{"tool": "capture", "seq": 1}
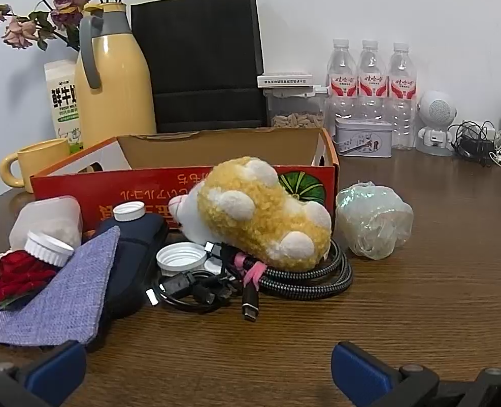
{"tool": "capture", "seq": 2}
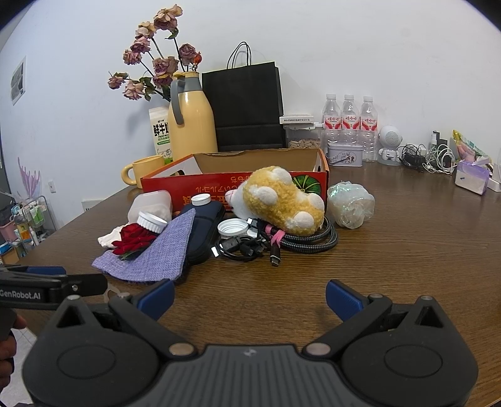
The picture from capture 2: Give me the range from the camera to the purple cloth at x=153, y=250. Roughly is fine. ~0.25 m
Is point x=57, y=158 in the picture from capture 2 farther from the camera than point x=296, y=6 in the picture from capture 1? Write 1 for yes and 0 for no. 1
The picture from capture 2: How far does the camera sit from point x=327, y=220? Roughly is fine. ~0.30 m
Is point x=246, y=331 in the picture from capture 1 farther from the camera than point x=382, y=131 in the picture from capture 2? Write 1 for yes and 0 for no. 0
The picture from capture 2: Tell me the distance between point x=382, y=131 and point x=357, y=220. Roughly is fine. ~0.53 m
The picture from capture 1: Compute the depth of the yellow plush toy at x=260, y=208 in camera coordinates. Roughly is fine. ~0.25 m
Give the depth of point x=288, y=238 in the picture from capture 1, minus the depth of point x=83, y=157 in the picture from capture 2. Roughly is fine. -0.76 m
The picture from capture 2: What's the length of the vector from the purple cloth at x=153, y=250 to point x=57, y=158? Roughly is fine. ~1.49 m
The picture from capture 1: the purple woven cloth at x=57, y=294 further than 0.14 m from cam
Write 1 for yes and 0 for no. 1
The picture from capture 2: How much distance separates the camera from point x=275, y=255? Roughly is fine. ~0.25 m
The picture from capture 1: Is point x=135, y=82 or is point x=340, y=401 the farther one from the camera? point x=135, y=82
